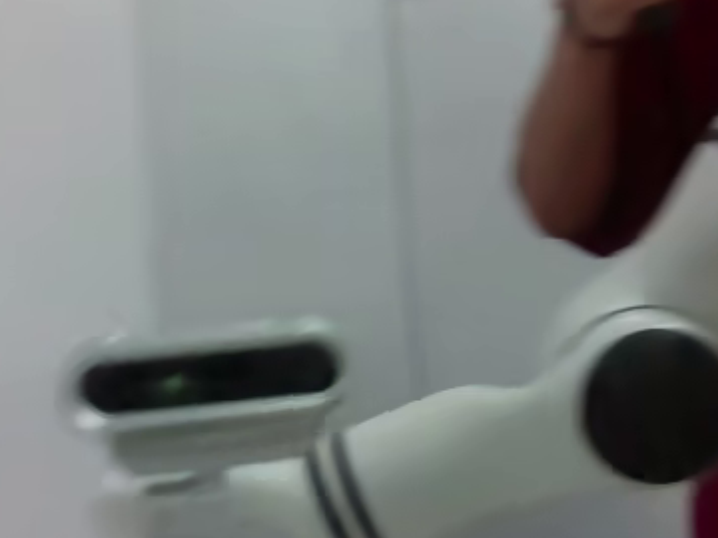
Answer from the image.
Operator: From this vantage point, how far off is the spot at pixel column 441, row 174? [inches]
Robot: around 56.5 inches
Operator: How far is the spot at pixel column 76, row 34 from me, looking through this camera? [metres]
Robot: around 0.801 metres
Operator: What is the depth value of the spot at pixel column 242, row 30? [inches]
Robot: around 55.8 inches
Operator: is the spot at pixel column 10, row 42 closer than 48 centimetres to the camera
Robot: no
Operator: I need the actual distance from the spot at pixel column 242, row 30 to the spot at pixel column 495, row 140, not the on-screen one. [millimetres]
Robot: around 320 millimetres
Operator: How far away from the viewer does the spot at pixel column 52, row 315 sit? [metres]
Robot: around 0.777 metres
